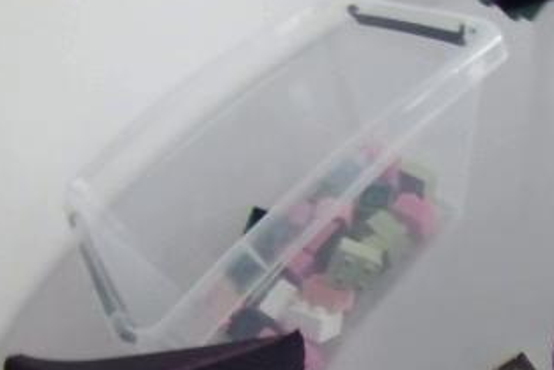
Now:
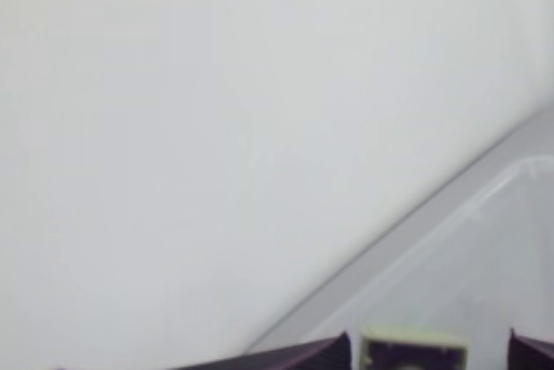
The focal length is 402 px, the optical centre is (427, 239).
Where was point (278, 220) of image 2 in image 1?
[145, 80]
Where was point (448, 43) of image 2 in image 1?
out of view
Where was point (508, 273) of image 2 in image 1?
[306, 88]
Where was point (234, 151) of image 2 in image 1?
[113, 20]
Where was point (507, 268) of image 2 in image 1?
[304, 83]
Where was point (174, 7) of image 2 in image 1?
out of view
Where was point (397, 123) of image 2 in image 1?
out of view
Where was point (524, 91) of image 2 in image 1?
out of view
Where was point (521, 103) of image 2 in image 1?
out of view
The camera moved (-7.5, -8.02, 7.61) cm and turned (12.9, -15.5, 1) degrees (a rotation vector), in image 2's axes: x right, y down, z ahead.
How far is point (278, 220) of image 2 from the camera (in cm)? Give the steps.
Match in image 1: (145, 80)
Lens distortion: too large to triangulate
Depth by eye ≈ 46.8 cm
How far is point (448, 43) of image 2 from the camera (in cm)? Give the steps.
Match in image 1: out of view, so can't triangulate
Depth by eye ≈ 55.9 cm
